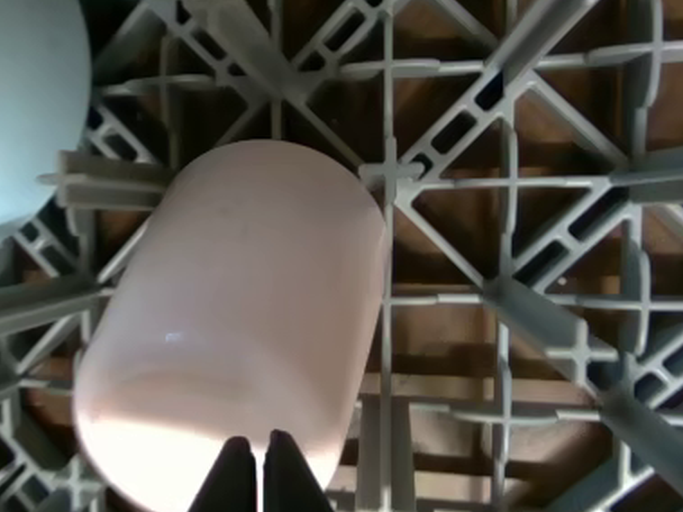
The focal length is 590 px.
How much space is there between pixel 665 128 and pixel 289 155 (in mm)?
123

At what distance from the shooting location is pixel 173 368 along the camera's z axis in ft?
0.361

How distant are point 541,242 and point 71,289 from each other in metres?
0.158

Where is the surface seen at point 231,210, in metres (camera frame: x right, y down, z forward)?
(-0.026, -0.011, 0.135)

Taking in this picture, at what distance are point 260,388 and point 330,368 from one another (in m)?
0.018

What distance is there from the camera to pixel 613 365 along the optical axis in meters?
0.203

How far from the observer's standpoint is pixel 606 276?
204 millimetres

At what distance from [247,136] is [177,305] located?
10.3 cm

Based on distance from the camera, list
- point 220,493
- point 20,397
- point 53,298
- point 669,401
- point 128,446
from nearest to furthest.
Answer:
point 220,493
point 128,446
point 53,298
point 669,401
point 20,397

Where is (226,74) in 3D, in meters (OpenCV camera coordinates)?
(-0.040, -0.063, 0.201)

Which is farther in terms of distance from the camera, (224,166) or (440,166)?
(440,166)

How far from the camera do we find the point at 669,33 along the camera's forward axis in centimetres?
20.1

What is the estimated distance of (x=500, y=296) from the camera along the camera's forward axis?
18.4 centimetres

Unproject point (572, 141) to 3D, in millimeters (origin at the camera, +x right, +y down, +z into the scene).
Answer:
(72, -37, 202)

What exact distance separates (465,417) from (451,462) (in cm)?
2.4

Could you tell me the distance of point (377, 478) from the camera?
142 millimetres

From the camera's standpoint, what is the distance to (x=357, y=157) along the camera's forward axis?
7.96 inches

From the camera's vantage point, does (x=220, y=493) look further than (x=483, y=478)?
No

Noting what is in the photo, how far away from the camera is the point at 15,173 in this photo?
15.6 cm

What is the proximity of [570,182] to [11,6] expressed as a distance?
168mm

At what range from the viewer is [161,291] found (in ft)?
0.389

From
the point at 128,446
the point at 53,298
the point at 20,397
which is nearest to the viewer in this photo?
the point at 128,446

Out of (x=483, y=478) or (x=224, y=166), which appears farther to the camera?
(x=483, y=478)
